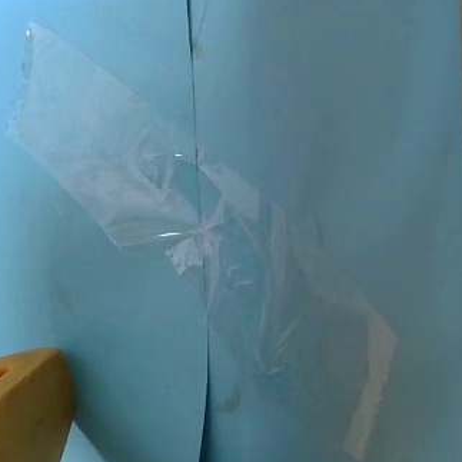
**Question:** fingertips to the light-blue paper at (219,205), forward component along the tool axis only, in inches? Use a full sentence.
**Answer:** Along where the gripper points, the separation between its tips and the light-blue paper at (219,205) is 1.4 inches.

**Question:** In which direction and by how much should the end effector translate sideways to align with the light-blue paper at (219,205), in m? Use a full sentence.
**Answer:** I need to move sideways to line up with the light-blue paper at (219,205), and the move is 0.015 meters left.

